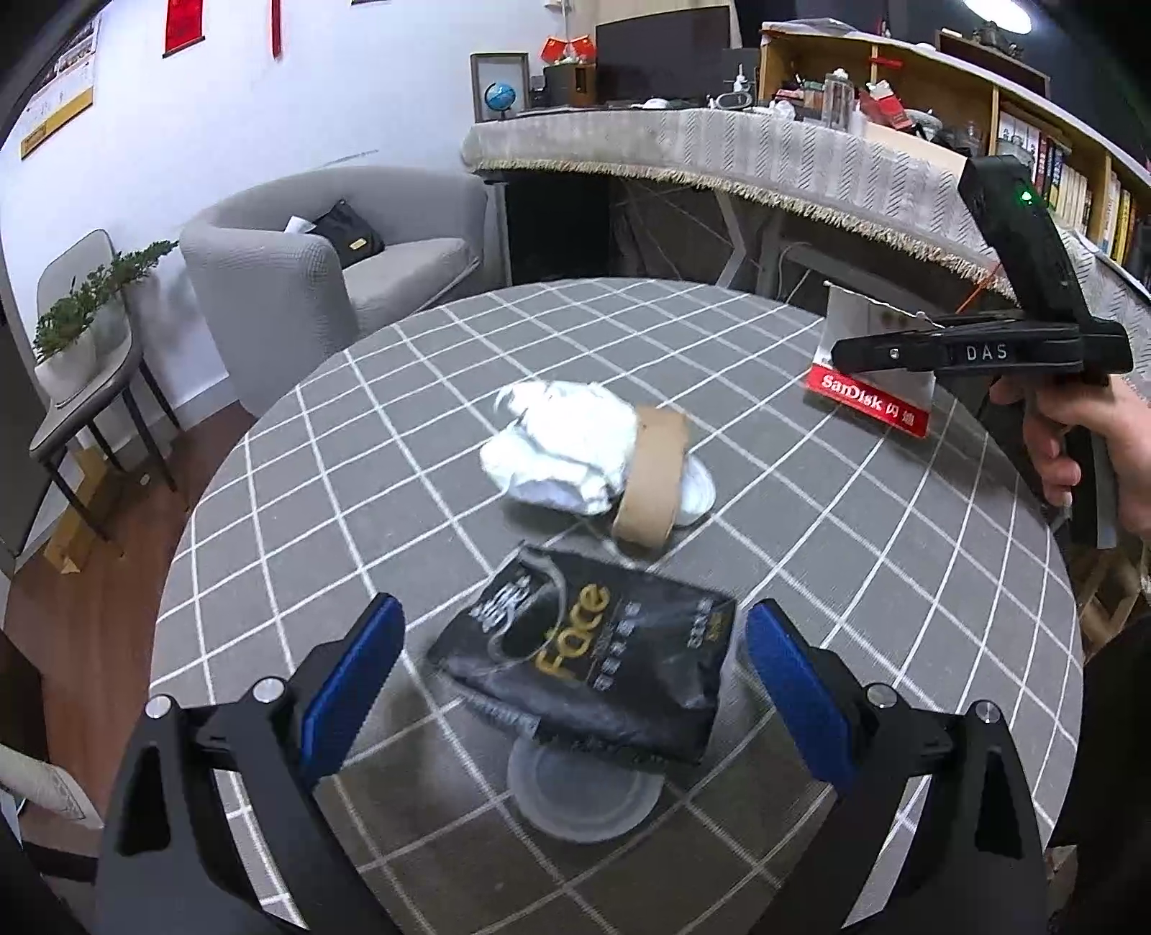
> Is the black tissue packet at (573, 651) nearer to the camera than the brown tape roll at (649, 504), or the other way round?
black tissue packet
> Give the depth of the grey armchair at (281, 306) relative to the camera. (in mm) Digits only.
623
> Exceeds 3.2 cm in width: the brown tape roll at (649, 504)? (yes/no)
No
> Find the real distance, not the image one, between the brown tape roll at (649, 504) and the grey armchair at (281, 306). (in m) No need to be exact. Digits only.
0.79
